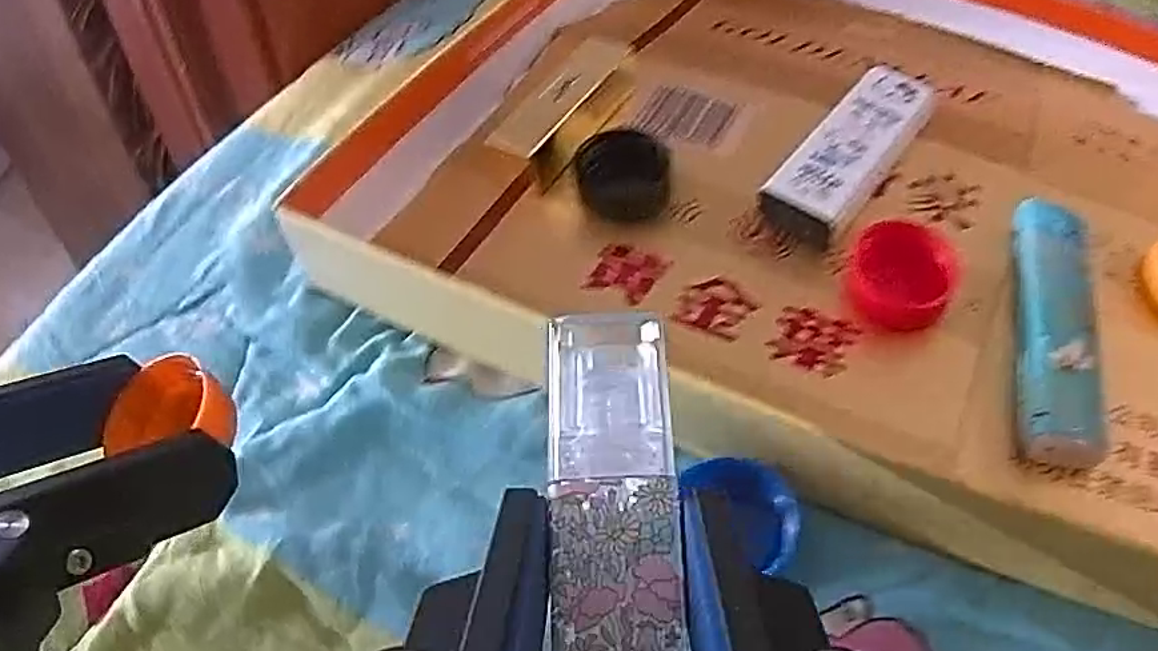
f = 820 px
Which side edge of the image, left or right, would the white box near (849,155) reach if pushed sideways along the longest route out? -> left
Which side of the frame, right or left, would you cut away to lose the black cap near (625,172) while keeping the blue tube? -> left
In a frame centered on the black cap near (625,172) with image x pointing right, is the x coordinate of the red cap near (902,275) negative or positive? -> positive
